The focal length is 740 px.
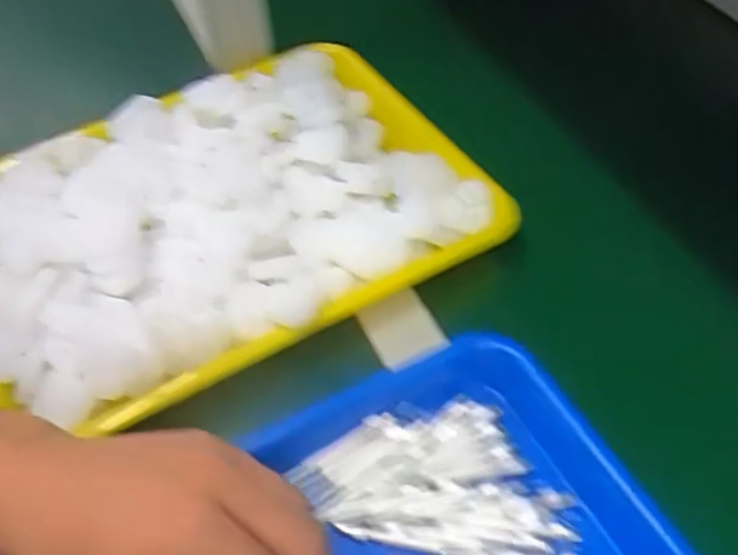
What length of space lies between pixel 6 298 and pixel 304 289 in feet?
0.569

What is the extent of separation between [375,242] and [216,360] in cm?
12.0

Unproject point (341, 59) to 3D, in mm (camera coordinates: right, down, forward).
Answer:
(-21, -164, 561)

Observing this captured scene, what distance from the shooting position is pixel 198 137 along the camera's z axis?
493mm

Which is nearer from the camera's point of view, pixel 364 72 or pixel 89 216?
pixel 89 216

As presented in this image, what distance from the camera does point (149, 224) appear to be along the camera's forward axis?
47.2cm

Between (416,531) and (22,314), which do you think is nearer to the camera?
(416,531)

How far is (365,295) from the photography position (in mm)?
432

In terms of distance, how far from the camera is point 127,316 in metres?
0.417

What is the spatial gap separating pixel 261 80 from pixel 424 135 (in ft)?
0.410

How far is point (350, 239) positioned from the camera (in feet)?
1.490

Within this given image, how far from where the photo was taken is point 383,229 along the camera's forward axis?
1.499 feet

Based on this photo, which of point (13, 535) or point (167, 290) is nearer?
point (13, 535)

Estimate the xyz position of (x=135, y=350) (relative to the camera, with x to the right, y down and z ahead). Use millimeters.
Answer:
(-128, 40, 403)

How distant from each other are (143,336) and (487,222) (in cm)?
21.9

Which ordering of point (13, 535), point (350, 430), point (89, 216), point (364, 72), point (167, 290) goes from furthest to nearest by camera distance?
point (364, 72), point (89, 216), point (167, 290), point (350, 430), point (13, 535)

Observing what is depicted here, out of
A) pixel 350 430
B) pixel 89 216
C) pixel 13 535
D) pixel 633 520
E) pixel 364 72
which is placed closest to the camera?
pixel 13 535

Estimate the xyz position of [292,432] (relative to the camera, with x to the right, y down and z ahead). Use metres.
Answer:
(-0.040, 0.080, 0.381)

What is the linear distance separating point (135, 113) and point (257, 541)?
1.077ft

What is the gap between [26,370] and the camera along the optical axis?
15.65 inches

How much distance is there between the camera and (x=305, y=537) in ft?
1.002

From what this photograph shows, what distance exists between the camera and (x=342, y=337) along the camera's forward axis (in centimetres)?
42.5

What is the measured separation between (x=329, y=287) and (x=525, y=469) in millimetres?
149
